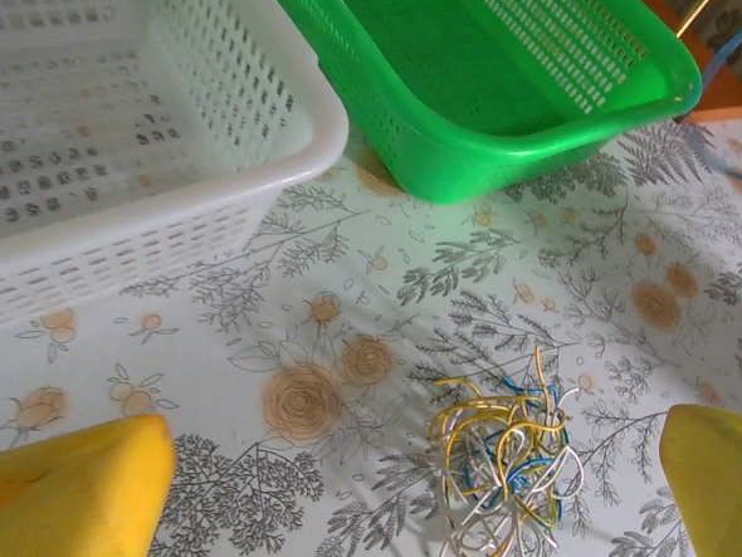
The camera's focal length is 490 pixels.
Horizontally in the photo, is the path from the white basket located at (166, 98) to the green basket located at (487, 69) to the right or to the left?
right
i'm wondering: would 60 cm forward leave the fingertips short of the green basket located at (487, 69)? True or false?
false
